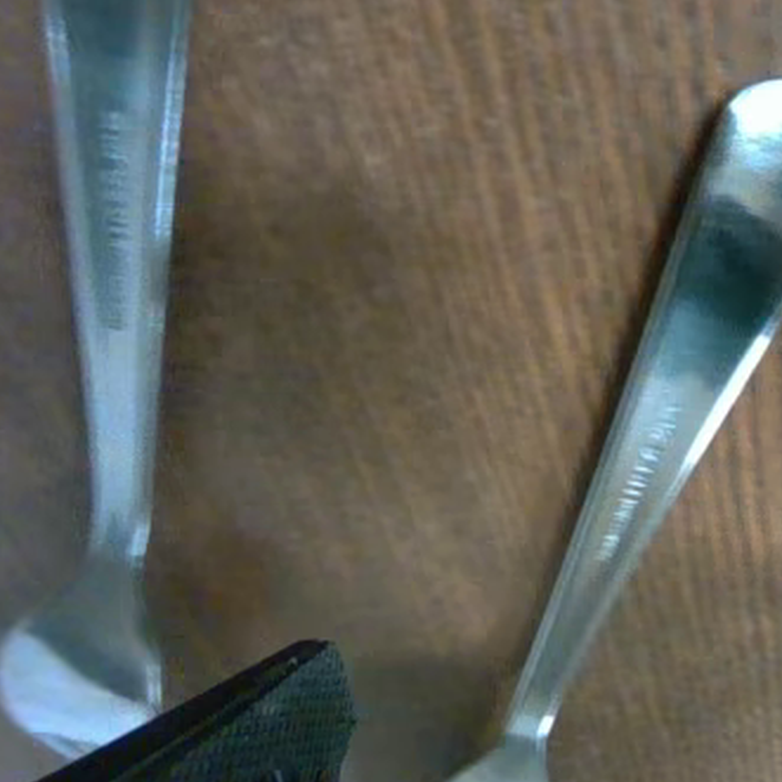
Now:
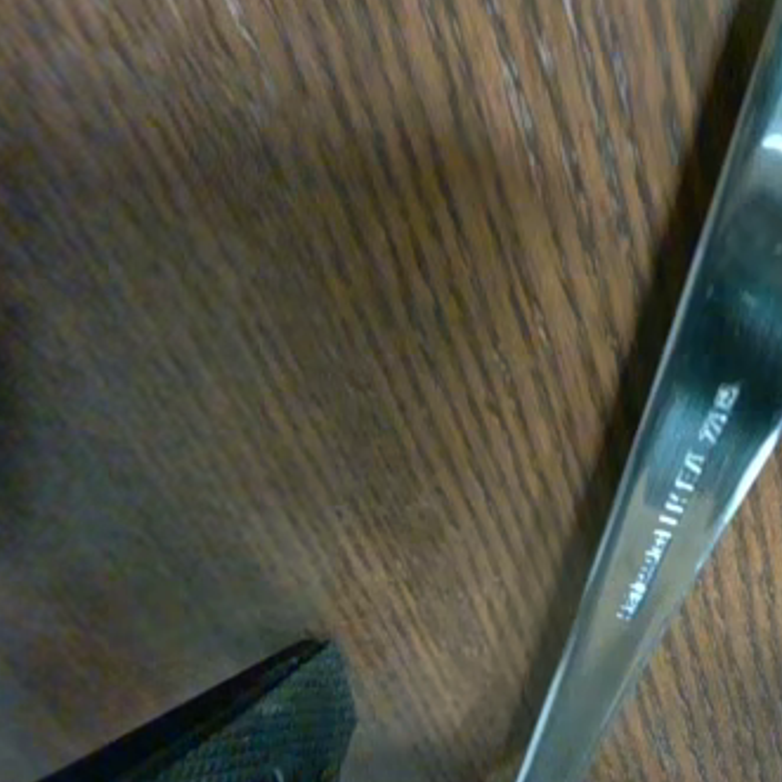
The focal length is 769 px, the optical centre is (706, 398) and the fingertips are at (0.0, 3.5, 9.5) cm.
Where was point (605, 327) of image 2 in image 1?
[595, 362]
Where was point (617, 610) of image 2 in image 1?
[598, 555]
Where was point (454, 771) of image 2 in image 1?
[478, 677]
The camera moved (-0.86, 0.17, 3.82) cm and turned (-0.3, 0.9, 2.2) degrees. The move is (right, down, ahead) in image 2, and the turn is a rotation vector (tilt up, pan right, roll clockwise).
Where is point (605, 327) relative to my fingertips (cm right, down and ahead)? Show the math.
Match in image 1: (595, 362)
Lens distortion: small
Corrected for the turn = (595, 362) rotated by (0.3, -0.9, -2.2) degrees = (581, 362)
Disparity in y = 362 - 327 = 35 px
Pixels from centre = 362 - 398 = -36 px
Depth = (focal length × move down - pixels from centre × move ahead) / disparity = (769 × 0.17 - (-36) × 3.82) / 35 = (130.73 - (-137.52)) / 35 = 268.25 / 35 = 7.7 cm
Right of the camera = (x - centre x) × depth / focal length = (605 - 706) × 7.7 / 769 = -1.0 cm
Down from the camera = (y - centre y) × depth / focal length = (327 - 398) × 7.7 / 769 = -0.7 cm
Offset = (right, down, depth) - fingertips = (-1.0, -0.7, 7.7) - (0.0, 3.5, 9.5) = (-1.0, -4.2, -1.8) cm
Between the fingers? no
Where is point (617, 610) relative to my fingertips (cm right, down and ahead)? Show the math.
Match in image 1: (598, 555)
Lens distortion: small
Corrected for the turn = (598, 555) rotated by (0.3, -0.9, -2.2) degrees = (592, 555)
Disparity in y = 555 - 610 = -55 px
Pixels from centre = 555 - 398 = 157 px
Depth = (focal length × move down - pixels from centre × move ahead) / disparity = (769 × 0.17 - 157 × 3.82) / (-55) = (130.73 - 599.74) / (-55) = -469.01 / (-55) = 8.5 cm
Right of the camera = (x - centre x) × depth / focal length = (617 - 706) × 8.5 / 769 = -1.0 cm
Down from the camera = (y - centre y) × depth / focal length = (610 - 398) × 8.5 / 769 = 2.3 cm
Offset = (right, down, depth) - fingertips = (-1.0, 2.3, 8.5) - (0.0, 3.5, 9.5) = (-1.0, -1.2, -1.0) cm
Between the fingers? maybe
